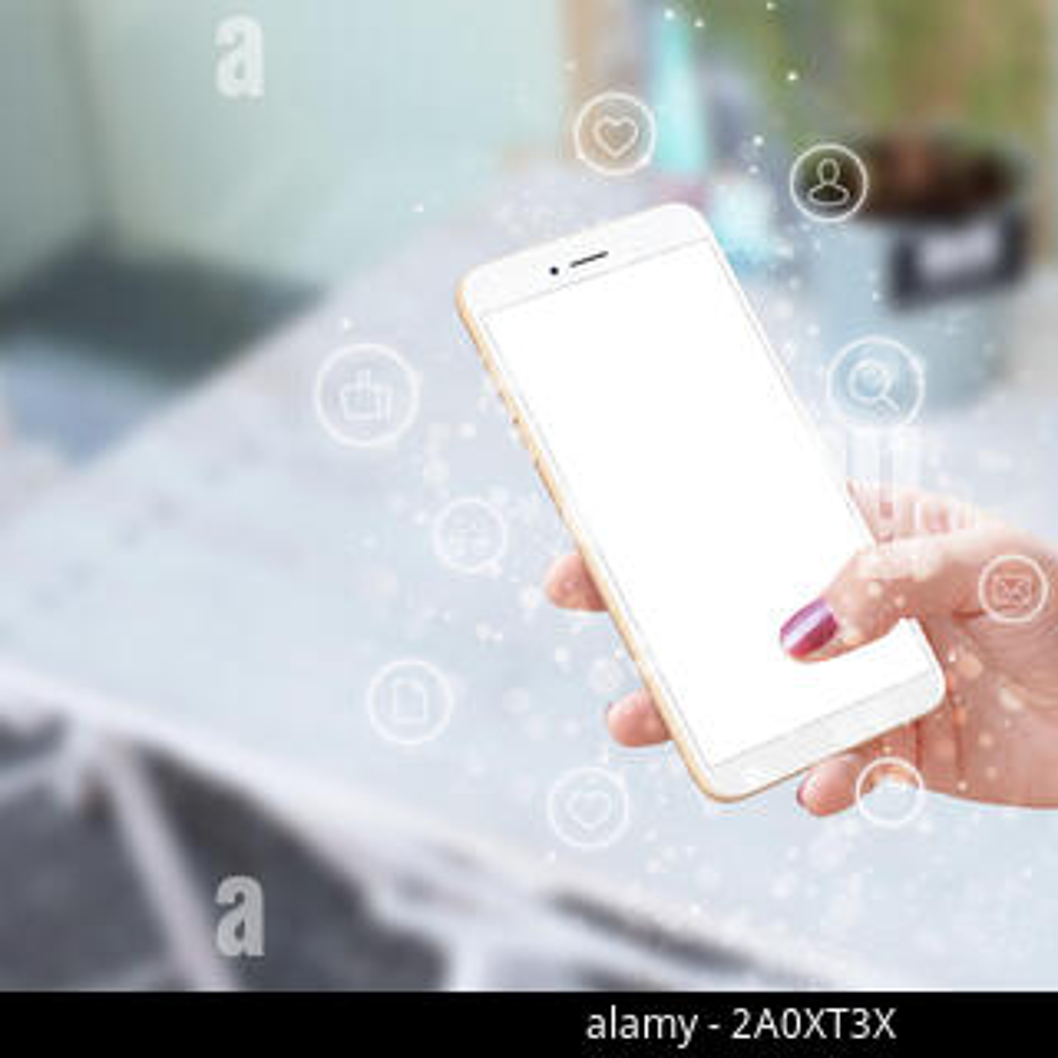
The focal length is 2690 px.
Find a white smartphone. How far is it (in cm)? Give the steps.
Pixel: (692, 490)
Endpoints: (567, 239), (824, 755)
Size in the image = √((824 − 567)² + (755 − 239)²) = 576 px
Actual size ≈ 15.4 cm
Distance from the camera = focal length × actual size ÷ size in the image = 2690 × 15.4 ÷ 576 = 71.9 cm
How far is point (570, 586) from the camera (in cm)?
74.4
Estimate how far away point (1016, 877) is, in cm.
81.1
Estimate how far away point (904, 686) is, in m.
0.725
